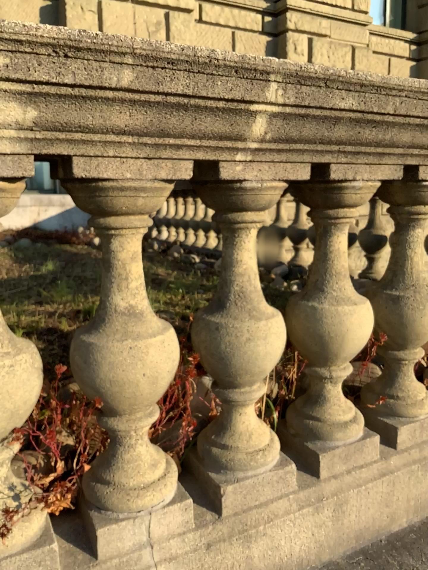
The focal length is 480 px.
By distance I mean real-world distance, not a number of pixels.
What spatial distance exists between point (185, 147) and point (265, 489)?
0.73 m

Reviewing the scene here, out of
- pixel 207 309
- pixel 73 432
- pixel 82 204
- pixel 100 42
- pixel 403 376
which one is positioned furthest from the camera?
pixel 403 376

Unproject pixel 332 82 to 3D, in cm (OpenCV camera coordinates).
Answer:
(20, -34, 82)

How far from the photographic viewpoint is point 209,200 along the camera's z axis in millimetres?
953

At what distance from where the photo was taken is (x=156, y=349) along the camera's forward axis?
0.85 m

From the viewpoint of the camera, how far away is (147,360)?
2.77 ft

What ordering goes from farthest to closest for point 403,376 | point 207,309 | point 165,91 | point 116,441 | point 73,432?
point 403,376 > point 73,432 > point 207,309 > point 116,441 > point 165,91

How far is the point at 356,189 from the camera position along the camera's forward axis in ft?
3.38

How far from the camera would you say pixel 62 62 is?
62 cm

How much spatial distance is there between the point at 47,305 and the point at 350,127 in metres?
1.61

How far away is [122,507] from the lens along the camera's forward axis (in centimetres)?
89

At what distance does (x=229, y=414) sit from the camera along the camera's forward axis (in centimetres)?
104

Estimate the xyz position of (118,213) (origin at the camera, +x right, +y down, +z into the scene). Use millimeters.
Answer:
(-161, -110, 810)

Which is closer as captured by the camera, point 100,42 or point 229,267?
point 100,42

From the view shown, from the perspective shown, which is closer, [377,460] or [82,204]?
[82,204]

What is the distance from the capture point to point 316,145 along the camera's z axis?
91cm

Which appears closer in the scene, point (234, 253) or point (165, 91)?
point (165, 91)

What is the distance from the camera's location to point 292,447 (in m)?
1.17

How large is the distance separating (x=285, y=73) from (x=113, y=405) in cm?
64

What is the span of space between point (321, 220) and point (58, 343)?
1112 millimetres

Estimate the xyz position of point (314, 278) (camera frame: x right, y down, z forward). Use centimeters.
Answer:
(24, 0, 112)

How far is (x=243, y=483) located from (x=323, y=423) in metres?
0.25

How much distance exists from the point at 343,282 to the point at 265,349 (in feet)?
0.90
